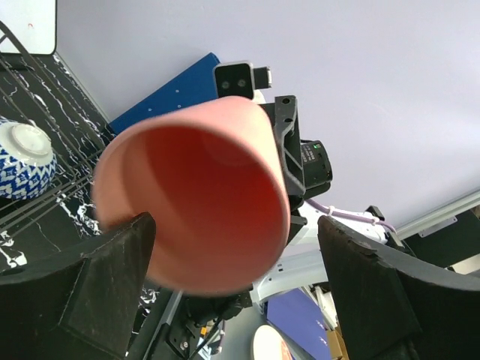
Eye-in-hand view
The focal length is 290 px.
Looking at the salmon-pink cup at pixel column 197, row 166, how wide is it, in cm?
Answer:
8.0cm
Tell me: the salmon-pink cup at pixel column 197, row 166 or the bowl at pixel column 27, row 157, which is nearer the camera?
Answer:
the salmon-pink cup
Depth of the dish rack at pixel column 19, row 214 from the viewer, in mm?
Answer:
396mm
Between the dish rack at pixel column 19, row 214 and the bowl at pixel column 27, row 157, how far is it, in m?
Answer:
0.086m
